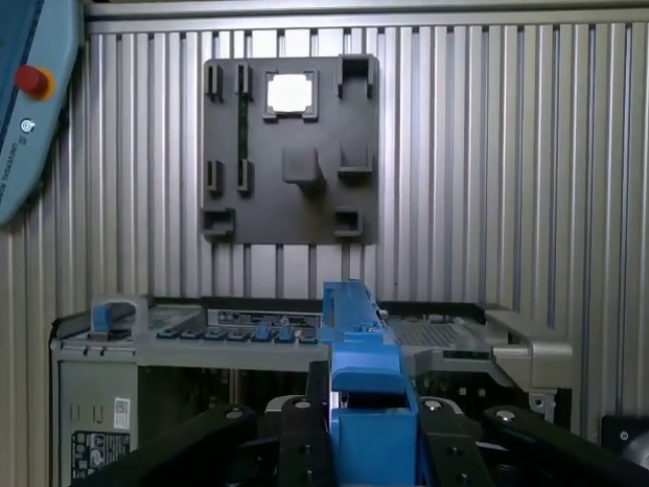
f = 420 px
Measured from the camera, the disk at (353, 307) is 18.7 cm away.
The range from the camera to the case at (301, 344) is 33.8 cm.
Pixel (373, 229) is at a depth of 48.6 cm.
The depth at pixel (7, 275) is 50.4 cm.
From the viewpoint of this photo, pixel (529, 371) is 31.6 cm away.
